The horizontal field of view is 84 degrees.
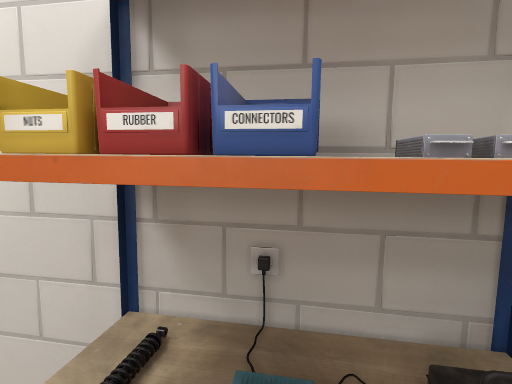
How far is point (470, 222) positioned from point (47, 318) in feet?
4.49

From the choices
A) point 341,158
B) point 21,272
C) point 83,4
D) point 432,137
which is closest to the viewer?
point 341,158

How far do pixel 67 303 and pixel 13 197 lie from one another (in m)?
0.41

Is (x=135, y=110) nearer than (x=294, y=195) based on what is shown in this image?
Yes

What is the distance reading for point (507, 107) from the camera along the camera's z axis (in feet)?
2.29

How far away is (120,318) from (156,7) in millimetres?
943

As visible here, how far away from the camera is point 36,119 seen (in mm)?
438

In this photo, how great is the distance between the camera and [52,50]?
89.1 centimetres

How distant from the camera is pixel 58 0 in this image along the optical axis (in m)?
0.87

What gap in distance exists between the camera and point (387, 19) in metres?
0.72

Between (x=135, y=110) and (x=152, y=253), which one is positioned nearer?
(x=135, y=110)

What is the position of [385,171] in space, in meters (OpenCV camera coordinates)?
(0.154, -0.024, 0.337)

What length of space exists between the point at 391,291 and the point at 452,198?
29.8 cm

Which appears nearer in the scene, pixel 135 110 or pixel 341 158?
pixel 341 158

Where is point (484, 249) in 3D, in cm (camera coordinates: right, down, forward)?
(59.7, 15.0, 74.1)

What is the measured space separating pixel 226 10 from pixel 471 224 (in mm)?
875

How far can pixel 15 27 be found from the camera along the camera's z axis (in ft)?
2.97

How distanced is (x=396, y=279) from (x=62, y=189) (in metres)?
1.07

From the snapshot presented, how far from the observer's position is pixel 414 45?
720mm

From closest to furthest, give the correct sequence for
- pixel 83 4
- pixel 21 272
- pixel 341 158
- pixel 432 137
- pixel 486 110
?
pixel 341 158
pixel 432 137
pixel 486 110
pixel 83 4
pixel 21 272

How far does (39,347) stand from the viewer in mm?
1018

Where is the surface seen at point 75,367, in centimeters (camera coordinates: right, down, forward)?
(-42.9, 41.7, 67.4)

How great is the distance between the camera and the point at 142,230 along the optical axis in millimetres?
902
